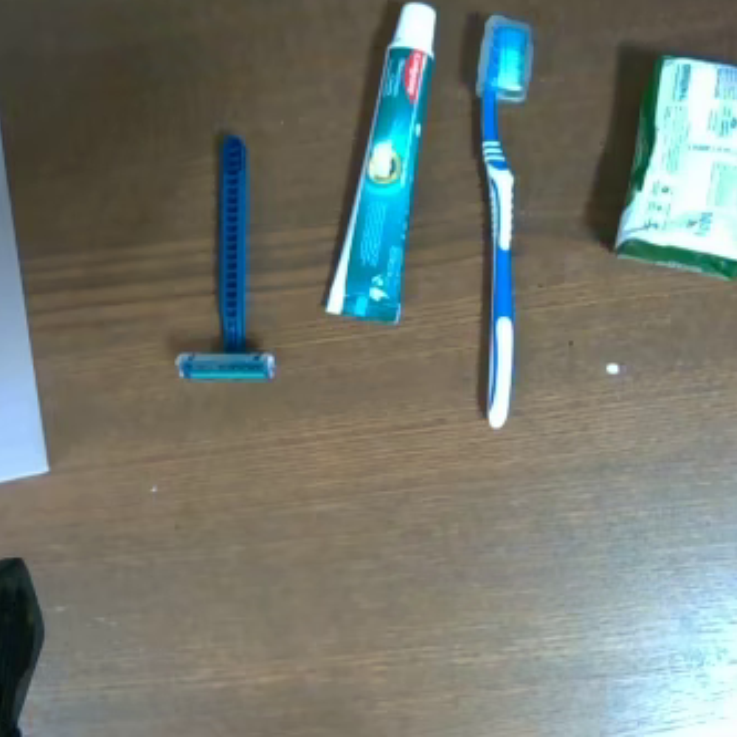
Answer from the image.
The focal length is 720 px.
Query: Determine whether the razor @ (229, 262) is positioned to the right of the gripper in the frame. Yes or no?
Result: No.
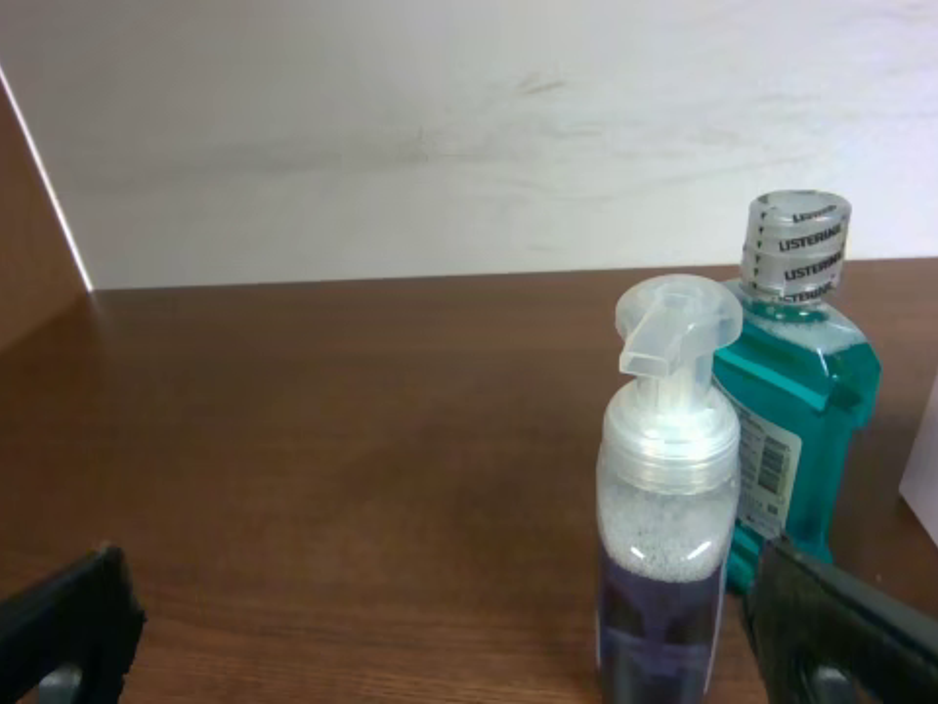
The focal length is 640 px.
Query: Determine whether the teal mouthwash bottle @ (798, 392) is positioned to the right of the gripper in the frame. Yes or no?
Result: Yes.
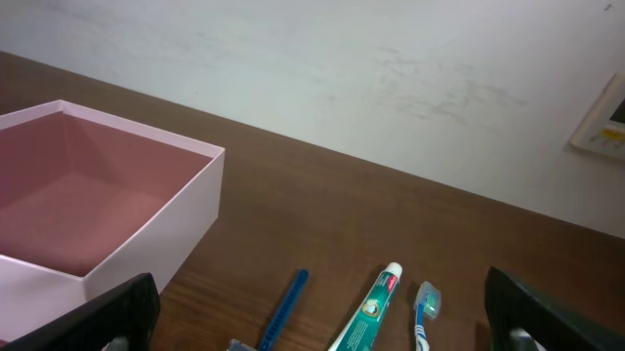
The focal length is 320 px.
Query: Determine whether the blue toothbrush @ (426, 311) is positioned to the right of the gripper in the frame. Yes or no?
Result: Yes.
